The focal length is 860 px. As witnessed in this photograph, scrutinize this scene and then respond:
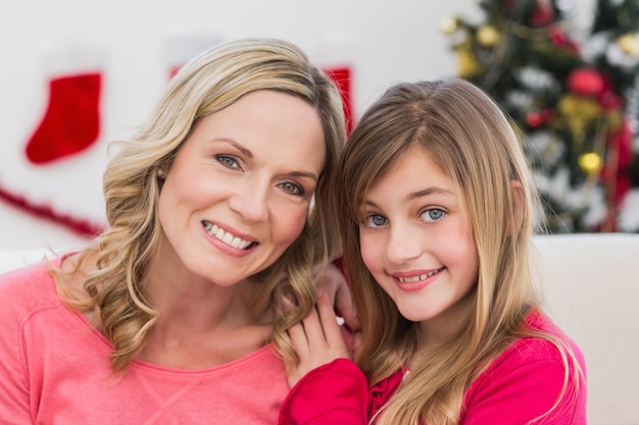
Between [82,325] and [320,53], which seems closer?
[82,325]

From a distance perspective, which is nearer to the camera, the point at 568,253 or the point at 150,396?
the point at 150,396

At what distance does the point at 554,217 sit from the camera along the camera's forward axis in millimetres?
3523

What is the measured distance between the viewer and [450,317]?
169cm

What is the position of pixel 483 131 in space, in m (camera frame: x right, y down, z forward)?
(0.30, -0.15, 1.58)

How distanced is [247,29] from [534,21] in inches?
54.7

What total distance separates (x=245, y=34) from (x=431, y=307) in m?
2.77

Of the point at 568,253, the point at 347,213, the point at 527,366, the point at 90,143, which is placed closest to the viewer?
the point at 527,366

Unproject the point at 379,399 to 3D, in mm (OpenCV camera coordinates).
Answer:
(117, 365, 1689)

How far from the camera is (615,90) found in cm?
330

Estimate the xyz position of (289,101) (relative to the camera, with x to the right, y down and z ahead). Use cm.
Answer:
(-6, -21, 163)

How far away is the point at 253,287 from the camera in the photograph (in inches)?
76.4

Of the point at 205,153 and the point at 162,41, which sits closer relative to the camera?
the point at 205,153

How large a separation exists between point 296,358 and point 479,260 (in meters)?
0.44

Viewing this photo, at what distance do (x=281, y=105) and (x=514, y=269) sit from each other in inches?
20.7

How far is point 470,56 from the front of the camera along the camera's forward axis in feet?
11.4

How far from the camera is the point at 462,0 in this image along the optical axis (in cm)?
434

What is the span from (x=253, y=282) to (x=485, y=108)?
2.20 feet

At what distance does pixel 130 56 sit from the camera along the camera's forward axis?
3.96 meters

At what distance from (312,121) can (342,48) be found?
2.56 meters

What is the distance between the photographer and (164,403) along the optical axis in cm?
168

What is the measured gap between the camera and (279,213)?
162 centimetres

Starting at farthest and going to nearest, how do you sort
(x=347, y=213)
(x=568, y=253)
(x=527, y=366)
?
1. (x=568, y=253)
2. (x=347, y=213)
3. (x=527, y=366)
